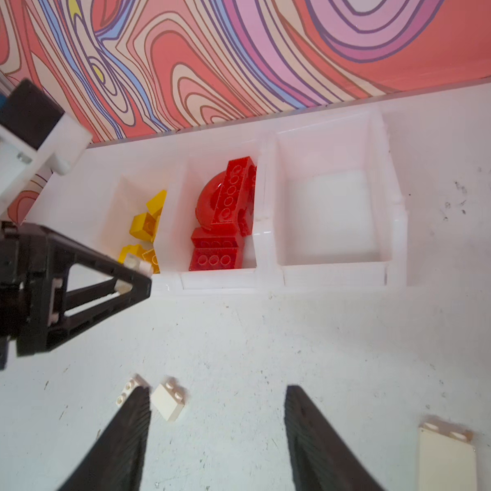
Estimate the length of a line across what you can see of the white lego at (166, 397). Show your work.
True size ~ 3.5 cm
Opposite edges: (157, 386), (179, 412)
Apparent size = sqrt((179 - 157)**2 + (412 - 386)**2) = 34 px
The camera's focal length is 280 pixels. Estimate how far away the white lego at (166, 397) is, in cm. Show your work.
Depth = focal length * true size / apparent size = 280 * 3.5 / 34 = 28.8 cm
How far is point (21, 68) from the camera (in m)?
0.612
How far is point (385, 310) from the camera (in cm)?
27.0
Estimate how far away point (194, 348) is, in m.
0.331
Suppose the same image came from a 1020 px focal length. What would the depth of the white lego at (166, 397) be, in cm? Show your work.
Depth = focal length * true size / apparent size = 1020 * 3.5 / 34 = 105.0 cm
